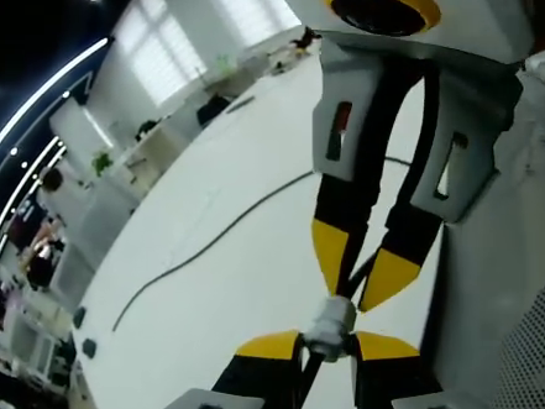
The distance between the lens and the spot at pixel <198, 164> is 97.5 cm.
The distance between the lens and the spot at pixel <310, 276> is 36.7 cm.
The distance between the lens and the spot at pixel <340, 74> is 9.6 cm.
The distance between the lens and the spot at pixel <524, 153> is 27.7 cm.
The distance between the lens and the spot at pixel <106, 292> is 74.2 cm.
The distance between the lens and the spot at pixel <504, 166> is 29.2 cm.
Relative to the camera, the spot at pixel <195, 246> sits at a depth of 59.0 cm.
